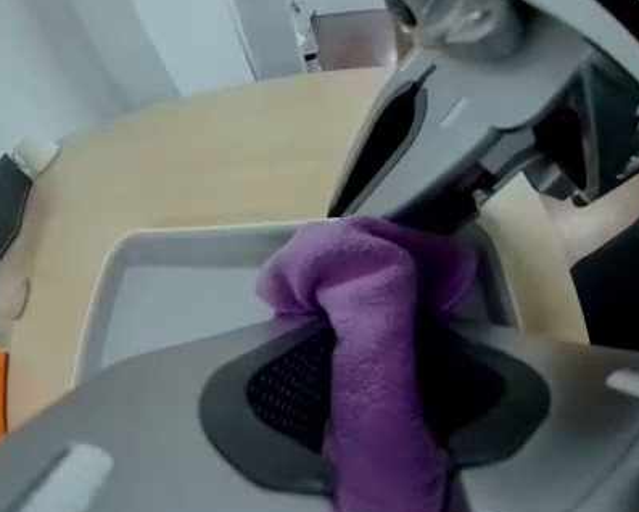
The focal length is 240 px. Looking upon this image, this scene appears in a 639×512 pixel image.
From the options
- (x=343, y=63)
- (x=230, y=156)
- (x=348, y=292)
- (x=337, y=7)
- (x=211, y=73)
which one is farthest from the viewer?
(x=337, y=7)

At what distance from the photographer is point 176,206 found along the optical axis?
218 millimetres

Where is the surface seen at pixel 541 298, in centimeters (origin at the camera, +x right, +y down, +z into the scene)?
(13.4, 3.5, 11.5)

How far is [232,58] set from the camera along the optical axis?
90.3cm

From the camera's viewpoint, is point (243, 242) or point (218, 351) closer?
point (218, 351)

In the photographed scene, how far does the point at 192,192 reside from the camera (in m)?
0.22

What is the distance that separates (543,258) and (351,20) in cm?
401.7

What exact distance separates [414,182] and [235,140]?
22.9cm

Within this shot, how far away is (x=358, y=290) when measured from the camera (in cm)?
8.9

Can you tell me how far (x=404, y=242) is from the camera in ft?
0.31

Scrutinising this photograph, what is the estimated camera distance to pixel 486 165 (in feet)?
0.20

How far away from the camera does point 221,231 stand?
15.0cm

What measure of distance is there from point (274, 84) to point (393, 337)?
32.9 cm

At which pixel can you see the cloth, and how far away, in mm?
[380,350], 85 mm

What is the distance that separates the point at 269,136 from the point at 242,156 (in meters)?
0.04

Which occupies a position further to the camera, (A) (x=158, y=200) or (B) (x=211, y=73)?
(B) (x=211, y=73)

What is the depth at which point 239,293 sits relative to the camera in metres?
0.15

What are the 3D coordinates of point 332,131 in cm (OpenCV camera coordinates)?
(0.9, -11.8, 21.1)
